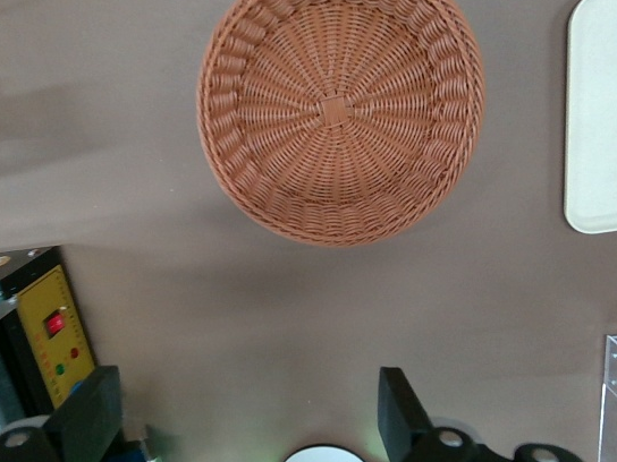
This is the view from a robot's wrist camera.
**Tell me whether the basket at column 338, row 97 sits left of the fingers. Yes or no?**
No

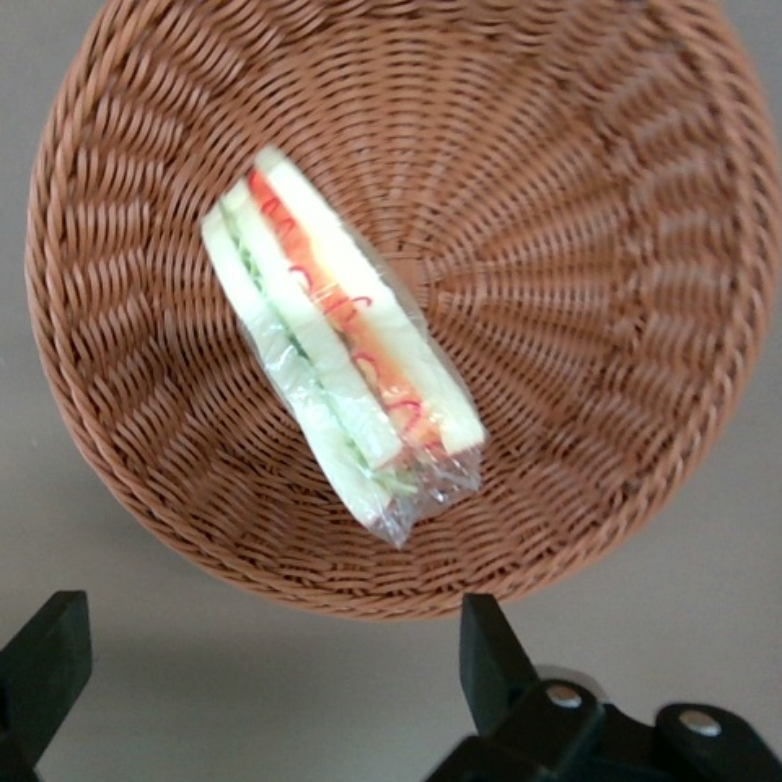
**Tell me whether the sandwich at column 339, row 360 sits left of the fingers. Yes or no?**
No

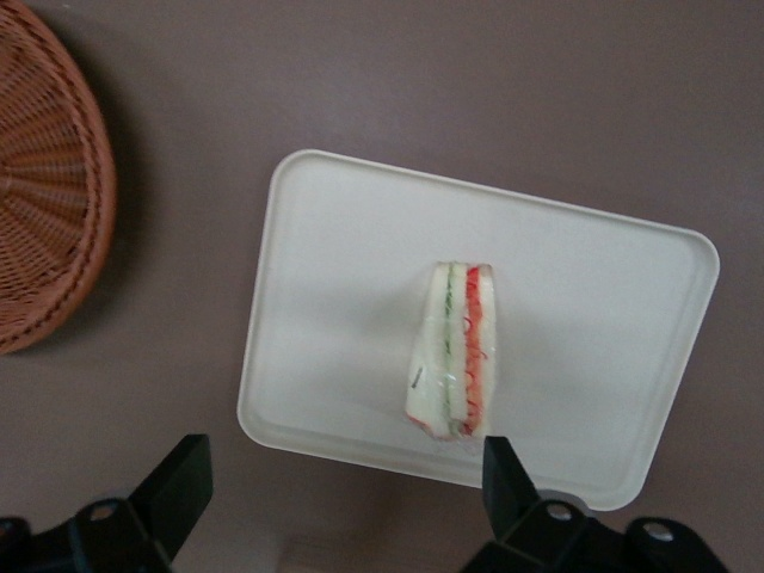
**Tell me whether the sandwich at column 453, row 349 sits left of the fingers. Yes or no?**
No

